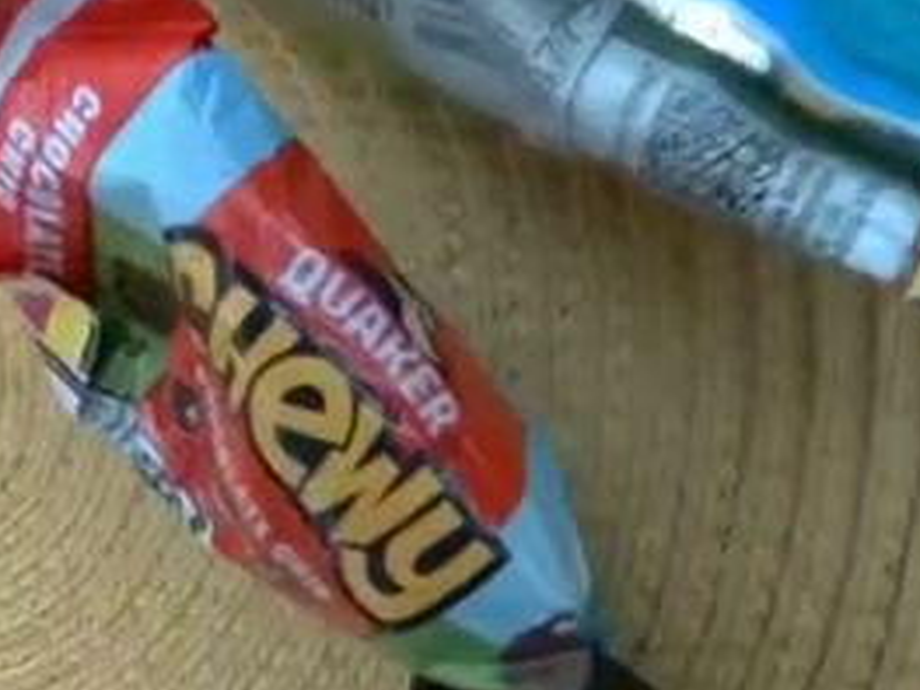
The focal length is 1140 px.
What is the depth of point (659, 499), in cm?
11.0
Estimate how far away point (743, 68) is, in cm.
7.9
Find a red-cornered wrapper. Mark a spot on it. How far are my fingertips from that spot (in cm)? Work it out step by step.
Where the fingertips would meet: pixel (522, 681), depth ≈ 10.9 cm
Red-cornered wrapper: pixel (124, 190), depth ≈ 8.7 cm
Forward = object depth − fingertip depth = 8.7 − 10.9 = -2.2 cm
Right of the fingertips ≈ -3.3 cm
Down from the fingertips ≈ -4.1 cm
Total distance = √(forward² + right² + down²) = √((-2.2)² + (-3.3)² + (-4.1)²) = 5.7 cm
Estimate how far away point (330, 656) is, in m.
0.12
